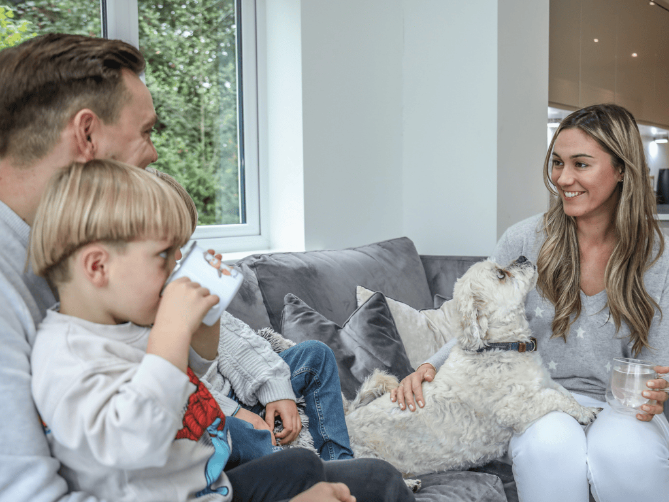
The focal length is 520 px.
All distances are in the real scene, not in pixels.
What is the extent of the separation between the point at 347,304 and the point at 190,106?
1249 mm

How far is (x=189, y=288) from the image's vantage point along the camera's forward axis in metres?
0.69

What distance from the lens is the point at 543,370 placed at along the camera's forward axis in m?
1.55

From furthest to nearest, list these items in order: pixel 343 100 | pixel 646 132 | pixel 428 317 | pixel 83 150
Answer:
pixel 646 132 → pixel 343 100 → pixel 428 317 → pixel 83 150

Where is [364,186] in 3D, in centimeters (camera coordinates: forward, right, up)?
(294, 17, 37)

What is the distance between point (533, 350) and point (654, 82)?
4.87 m

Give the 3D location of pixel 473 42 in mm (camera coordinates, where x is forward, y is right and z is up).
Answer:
(2906, 786, 1175)

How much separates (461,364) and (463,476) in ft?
1.03

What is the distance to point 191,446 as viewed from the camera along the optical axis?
77 centimetres

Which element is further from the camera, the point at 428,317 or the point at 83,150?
the point at 428,317

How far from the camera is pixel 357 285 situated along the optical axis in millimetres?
2160

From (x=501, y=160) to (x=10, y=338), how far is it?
272cm

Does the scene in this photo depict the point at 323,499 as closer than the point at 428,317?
Yes

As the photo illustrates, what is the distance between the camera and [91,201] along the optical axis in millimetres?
681

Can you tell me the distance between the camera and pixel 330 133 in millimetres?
2717

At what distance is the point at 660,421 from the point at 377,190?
1.93m

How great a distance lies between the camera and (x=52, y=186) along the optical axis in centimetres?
70

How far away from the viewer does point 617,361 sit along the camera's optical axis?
4.36 feet

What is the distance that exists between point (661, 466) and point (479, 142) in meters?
1.99

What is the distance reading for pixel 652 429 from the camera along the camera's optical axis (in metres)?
1.38

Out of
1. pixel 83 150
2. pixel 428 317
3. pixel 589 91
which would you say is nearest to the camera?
pixel 83 150

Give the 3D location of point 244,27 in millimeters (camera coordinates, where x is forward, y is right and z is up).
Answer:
(2645, -464, 1147)
